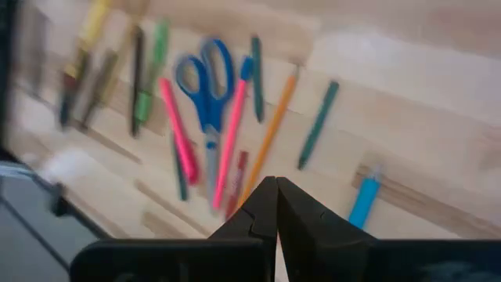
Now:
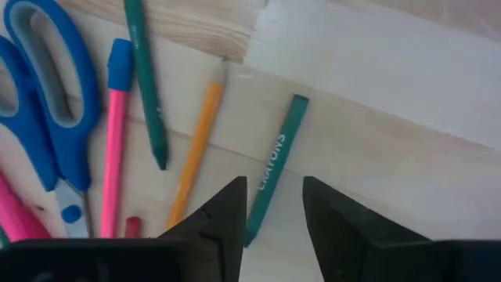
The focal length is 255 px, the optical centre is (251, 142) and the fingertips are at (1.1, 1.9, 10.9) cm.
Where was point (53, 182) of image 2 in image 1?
[205, 128]
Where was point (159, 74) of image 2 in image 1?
[263, 73]
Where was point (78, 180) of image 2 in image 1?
[217, 126]
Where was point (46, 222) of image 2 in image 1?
[196, 150]
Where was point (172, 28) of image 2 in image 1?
[272, 52]
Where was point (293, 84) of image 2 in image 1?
[331, 76]
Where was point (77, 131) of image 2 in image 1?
[221, 101]
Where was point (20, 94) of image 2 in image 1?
[200, 83]
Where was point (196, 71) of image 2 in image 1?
[282, 71]
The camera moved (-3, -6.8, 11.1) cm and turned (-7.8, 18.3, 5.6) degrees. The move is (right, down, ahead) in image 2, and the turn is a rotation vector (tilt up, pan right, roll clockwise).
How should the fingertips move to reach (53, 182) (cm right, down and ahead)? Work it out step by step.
Same point in image 1: (205, 128)
Lens distortion: small
Without the rotation = (205, 128) rotated by (7.8, -18.3, -5.6) degrees = (107, 98)
Parallax in y = 98 - 182 = -84 px
Pixels from centre = 98 - 142 = -44 px
Depth = (focal length * move down - pixels from centre * move ahead) / parallax = (255 * (-6.8) - (-44) * 11.1) / (-84) = (-1734 - (-488.4)) / (-84) = -1245.6 / (-84) = 14.8 cm
Right of the camera = (x - centre x) * depth / focal length = (53 - 251) * 14.8 / 255 = -11.5 cm
Down from the camera = (y - centre y) * depth / focal length = (182 - 142) * 14.8 / 255 = 2.3 cm
Offset = (right, down, depth) - fingertips = (-11.5, 2.3, 14.8) - (1.1, 1.9, 10.9) = (-12.6, 0.4, 3.9) cm
Between the fingers? no
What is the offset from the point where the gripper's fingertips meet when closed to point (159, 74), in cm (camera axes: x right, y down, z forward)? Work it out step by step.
Same point in image 1: (263, 73)
Lens distortion: small
Without the rotation = (263, 73) rotated by (7.8, -18.3, -5.6) degrees = (169, 33)
Parallax in y = 33 - 74 = -41 px
Pixels from centre = 33 - 142 = -109 px
Depth = (focal length * move down - pixels from centre * move ahead) / parallax = (255 * (-6.8) - (-109) * 11.1) / (-41) = (-1734 - (-1209.9)) / (-41) = -524.1 / (-41) = 12.8 cm
Right of the camera = (x - centre x) * depth / focal length = (159 - 251) * 12.8 / 255 = -4.6 cm
Down from the camera = (y - centre y) * depth / focal length = (74 - 142) * 12.8 / 255 = -3.4 cm
Offset = (right, down, depth) - fingertips = (-4.6, -3.4, 12.8) - (1.1, 1.9, 10.9) = (-5.7, -5.3, 1.9) cm
Between the fingers? no
